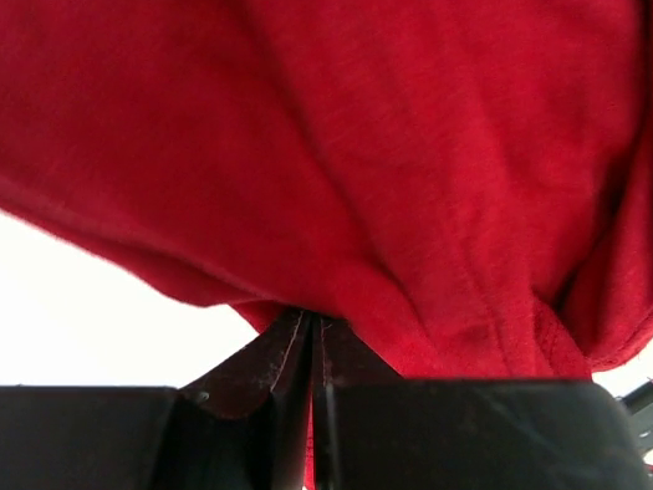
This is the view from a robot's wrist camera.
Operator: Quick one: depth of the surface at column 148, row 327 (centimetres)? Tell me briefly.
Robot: Its depth is about 18.9cm.
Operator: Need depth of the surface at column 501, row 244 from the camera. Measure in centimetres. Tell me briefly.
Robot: Close to 14.6cm.
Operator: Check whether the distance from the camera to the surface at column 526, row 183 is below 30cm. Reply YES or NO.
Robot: YES.
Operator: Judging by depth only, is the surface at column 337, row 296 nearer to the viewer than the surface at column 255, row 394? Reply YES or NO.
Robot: NO.
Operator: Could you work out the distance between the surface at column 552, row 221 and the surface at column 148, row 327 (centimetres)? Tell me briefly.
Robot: About 15.1cm.
